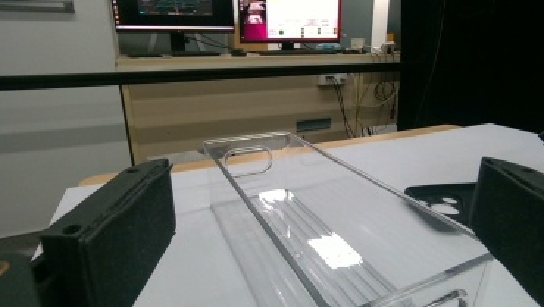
<question>How much distance lies between the tray at (328,232) and point (449,128), point to point (m)?</question>
<answer>Somewhere around 0.575 m.</answer>
<question>Given 0.9 m, is point (531,154) nearer the camera than that? (yes/no)</question>
<answer>Yes</answer>
<question>What depth would a depth sensor at the camera report for point (185,99) (m)?</question>
<answer>Depth: 1.437 m.</answer>
<question>camera to the tray at (328,232) distance pls
Give it in m.</question>
<answer>Approximately 0.299 m.</answer>
<question>Find the distance between point (209,72) and the camera. Give it in m.</question>
<answer>Its depth is about 1.120 m.</answer>
<question>Find the distance between point (277,30) and the camera. Give it in m.</question>
<answer>Somewhere near 1.834 m.</answer>
